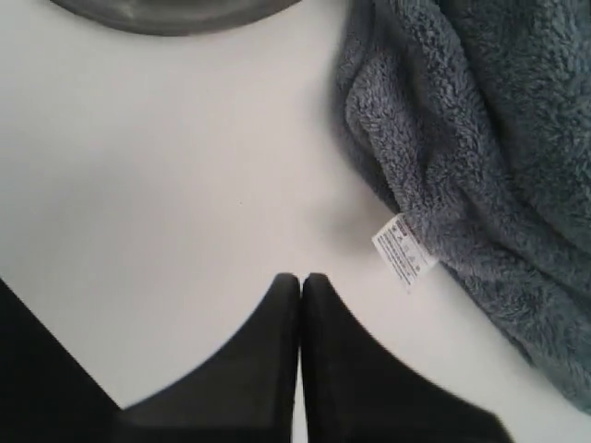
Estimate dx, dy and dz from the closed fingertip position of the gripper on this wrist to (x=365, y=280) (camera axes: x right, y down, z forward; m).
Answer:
(0.035, 0.006, 0.113)

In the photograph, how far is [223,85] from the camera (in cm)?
23.6

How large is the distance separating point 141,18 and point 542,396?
274 mm

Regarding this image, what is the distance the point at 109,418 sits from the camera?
270 mm

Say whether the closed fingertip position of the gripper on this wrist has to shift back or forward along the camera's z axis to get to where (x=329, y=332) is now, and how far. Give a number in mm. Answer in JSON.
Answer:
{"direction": "back", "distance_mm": 36}

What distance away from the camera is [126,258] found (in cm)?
25.5

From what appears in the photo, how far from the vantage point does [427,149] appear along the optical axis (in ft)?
0.626

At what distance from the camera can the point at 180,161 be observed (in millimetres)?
244

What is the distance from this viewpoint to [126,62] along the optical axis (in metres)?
0.243

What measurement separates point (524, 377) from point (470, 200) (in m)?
0.106

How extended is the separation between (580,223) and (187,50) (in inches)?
7.56

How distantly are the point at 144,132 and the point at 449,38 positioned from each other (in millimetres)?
158

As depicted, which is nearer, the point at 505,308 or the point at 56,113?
the point at 505,308

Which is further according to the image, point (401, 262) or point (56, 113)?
point (56, 113)

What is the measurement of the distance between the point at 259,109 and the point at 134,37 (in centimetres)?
7.7

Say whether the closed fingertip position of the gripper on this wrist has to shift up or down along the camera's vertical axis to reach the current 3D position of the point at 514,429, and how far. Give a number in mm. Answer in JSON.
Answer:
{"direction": "down", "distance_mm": 79}

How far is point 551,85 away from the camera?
152mm

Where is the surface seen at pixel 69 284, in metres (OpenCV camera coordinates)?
(-0.129, 0.047, 0.263)

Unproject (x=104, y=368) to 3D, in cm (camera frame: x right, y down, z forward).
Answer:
(-11.0, 9.6, 26.5)

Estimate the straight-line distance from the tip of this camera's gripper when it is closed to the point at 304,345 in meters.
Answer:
0.020

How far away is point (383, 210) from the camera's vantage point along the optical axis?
8.97 inches

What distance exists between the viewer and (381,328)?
0.235 meters

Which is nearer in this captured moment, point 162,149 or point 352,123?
point 352,123

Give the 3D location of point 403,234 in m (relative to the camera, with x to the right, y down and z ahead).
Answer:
(0.048, 0.014, 0.202)

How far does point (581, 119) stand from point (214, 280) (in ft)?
0.598
